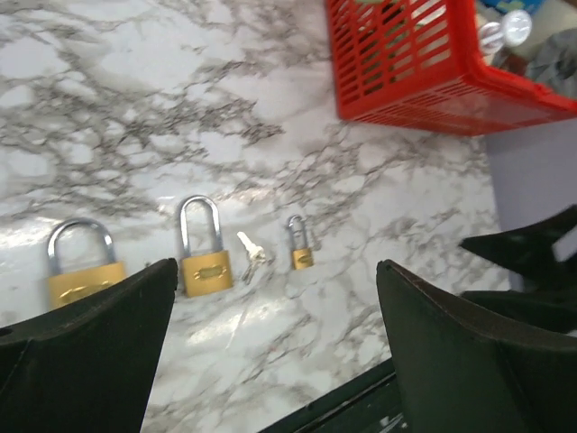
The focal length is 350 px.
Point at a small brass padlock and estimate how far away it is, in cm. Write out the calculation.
Pixel: (303, 261)
Opposite edges: (293, 216), (304, 268)
Apparent span = √((304 − 293)² + (268 − 216)²) = 53 px
Physical span ≈ 7.4 cm
Depth = focal length × physical span / apparent span = 350 × 7.4 / 53 = 48.9 cm
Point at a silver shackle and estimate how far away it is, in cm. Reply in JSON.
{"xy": [70, 223], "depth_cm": 34.5}
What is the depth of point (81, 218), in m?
0.35
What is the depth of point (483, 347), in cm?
6.6
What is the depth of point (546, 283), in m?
0.36
